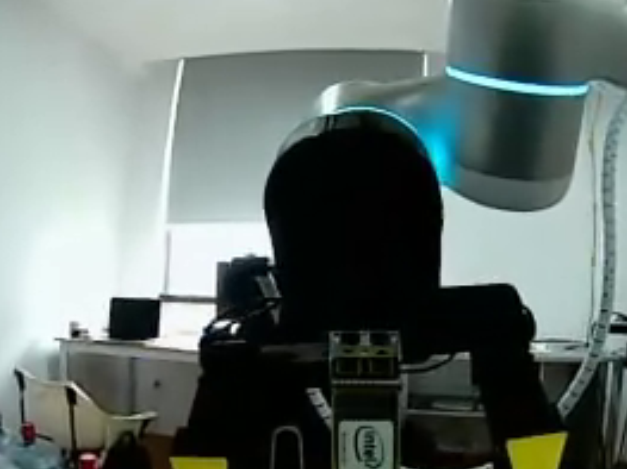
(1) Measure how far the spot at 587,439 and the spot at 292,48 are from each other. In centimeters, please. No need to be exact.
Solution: 298 cm.
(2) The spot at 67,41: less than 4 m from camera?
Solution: Yes.
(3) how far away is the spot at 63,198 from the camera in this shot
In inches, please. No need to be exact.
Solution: 102 in.
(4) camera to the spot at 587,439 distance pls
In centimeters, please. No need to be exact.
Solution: 227 cm.
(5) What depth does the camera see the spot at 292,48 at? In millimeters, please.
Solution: 3157 mm.
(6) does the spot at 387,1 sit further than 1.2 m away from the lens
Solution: Yes.
